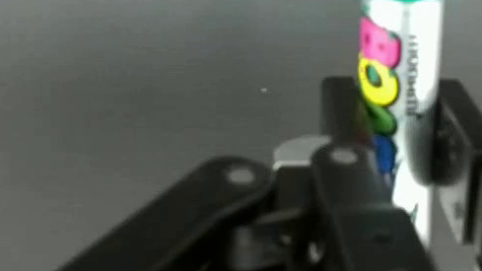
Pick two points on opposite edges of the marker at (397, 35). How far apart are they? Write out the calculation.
True span ≈ 1.7 cm
Edges: (360, 33), (441, 38)
Span in the image = √((441 − 360)² + (38 − 33)²) = 81 px
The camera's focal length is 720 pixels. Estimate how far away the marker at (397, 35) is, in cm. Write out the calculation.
Distance = focal length × true span / span in the image = 720 × 1.7 / 81 = 15.1 cm
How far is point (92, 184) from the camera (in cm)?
27.1
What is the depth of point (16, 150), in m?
0.266
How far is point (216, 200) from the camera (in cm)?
11.3
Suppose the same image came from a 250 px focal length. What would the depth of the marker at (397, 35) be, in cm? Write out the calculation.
Distance = focal length × true span / span in the image = 250 × 1.7 / 81 = 5.2 cm
